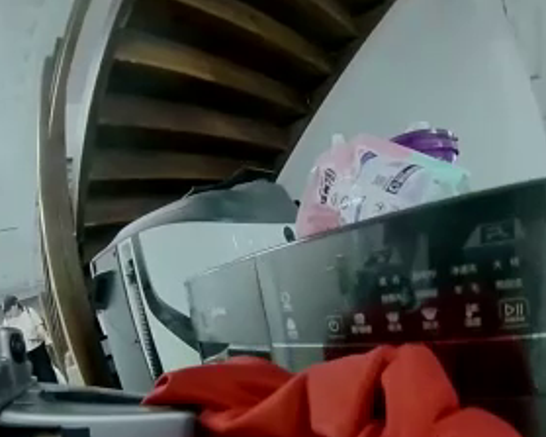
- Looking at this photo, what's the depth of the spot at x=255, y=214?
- about 77.6 cm
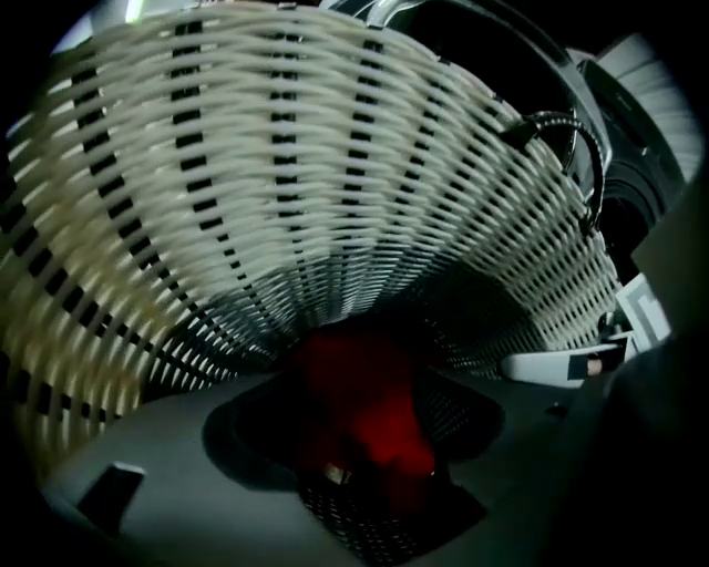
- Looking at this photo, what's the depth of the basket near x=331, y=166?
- about 7.2 cm
